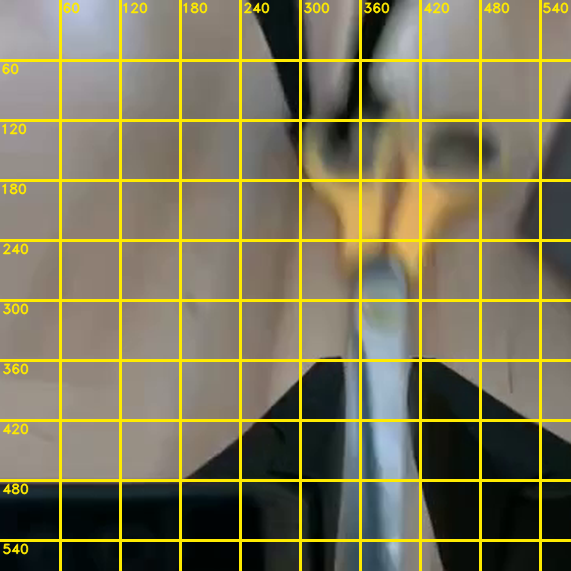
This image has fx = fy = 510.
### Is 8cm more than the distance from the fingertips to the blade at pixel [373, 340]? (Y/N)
Y.

